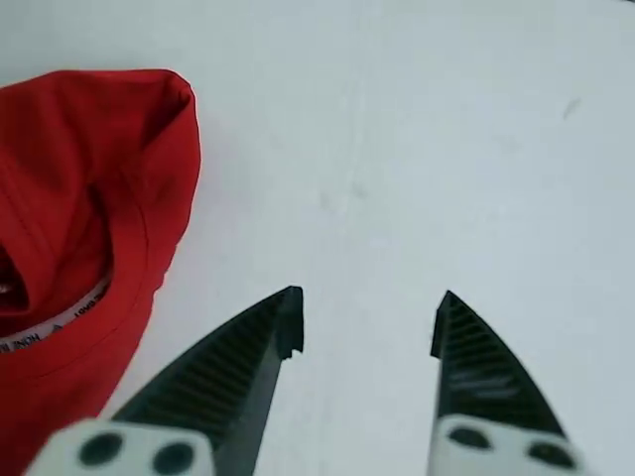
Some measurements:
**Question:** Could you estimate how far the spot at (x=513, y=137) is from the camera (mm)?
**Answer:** 270 mm

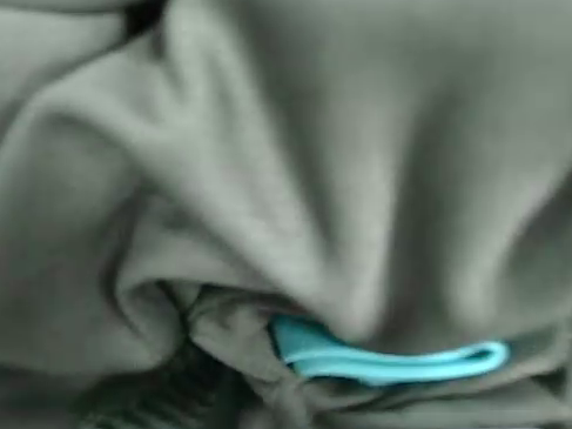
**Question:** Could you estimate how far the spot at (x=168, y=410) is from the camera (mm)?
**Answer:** 91 mm

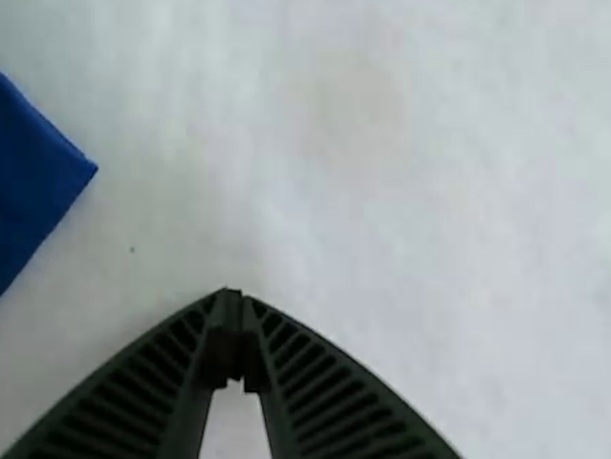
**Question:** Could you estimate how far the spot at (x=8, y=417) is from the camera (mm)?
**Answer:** 135 mm

